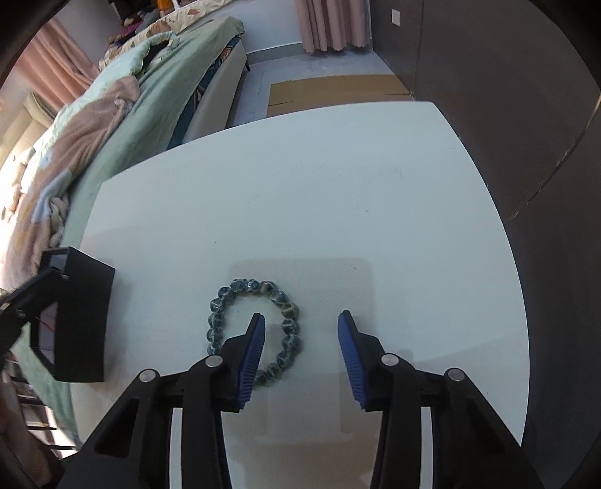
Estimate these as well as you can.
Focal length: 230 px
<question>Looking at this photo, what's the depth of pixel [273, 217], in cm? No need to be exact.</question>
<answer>Approximately 16 cm.</answer>
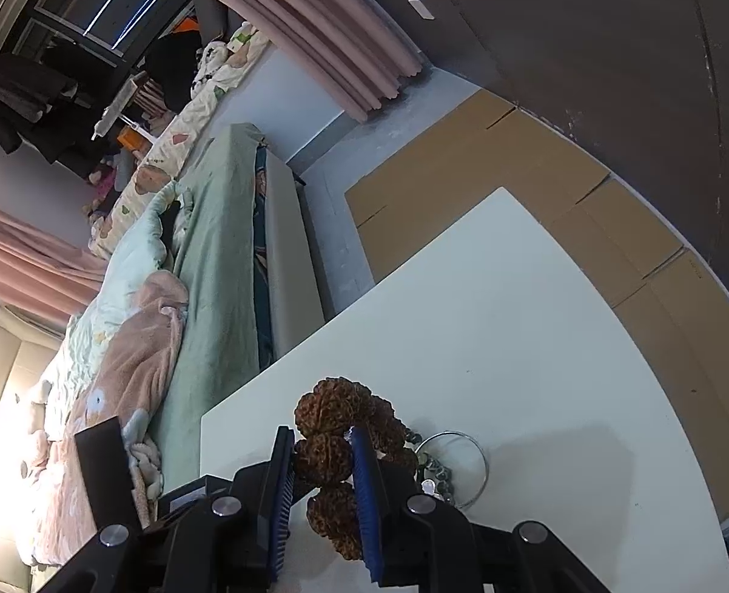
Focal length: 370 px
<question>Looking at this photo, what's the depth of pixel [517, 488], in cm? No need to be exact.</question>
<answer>Approximately 18 cm.</answer>
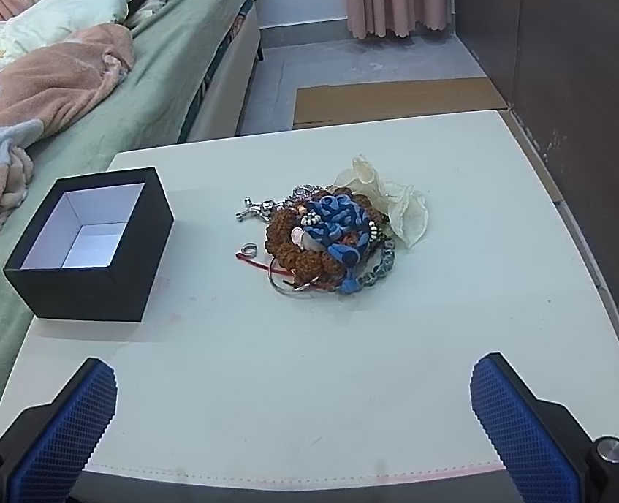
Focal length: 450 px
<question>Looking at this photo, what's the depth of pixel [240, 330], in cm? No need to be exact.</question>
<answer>Approximately 31 cm.</answer>
